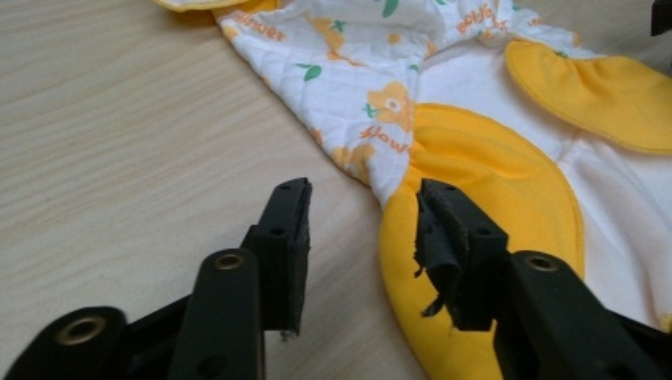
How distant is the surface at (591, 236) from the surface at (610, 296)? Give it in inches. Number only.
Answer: 1.0
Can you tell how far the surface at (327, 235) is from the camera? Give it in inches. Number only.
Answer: 5.4
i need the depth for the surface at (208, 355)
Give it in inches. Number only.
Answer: 1.9
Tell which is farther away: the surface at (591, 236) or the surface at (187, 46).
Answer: surface at (187, 46)
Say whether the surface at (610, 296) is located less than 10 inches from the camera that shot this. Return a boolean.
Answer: true
